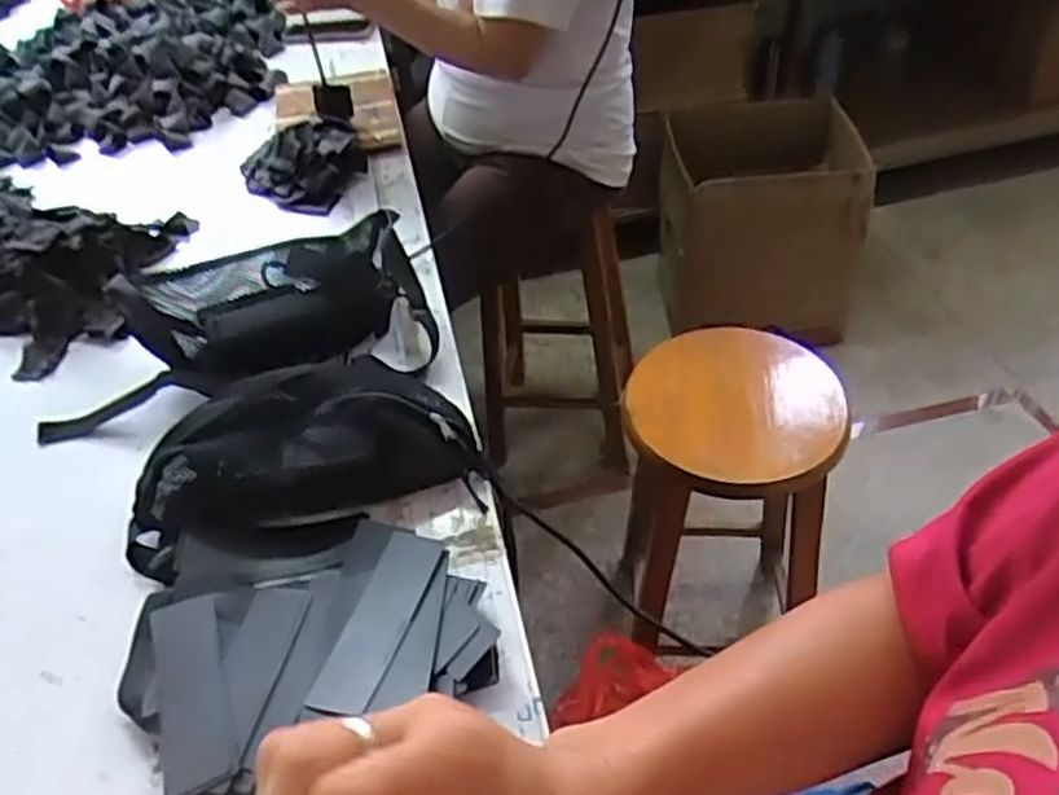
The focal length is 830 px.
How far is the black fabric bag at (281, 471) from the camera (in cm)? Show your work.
Edge pixels: (126, 546), (471, 423)
Physical span: about 31.1 cm
Span in the image = sqrt((471 - 126)^2 + (546 - 423)^2) = 366 px
Distance = focal length * physical span / span in the image = 830 * 31.1 / 366 = 70.5 cm
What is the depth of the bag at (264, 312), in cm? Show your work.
Edge pixels: (38, 423), (438, 347)
Physical span: about 41.5 cm
Span in the image = sqrt((438 - 38)^2 + (423 - 347)^2) = 407 px
Distance = focal length * physical span / span in the image = 830 * 41.5 / 407 = 84.6 cm
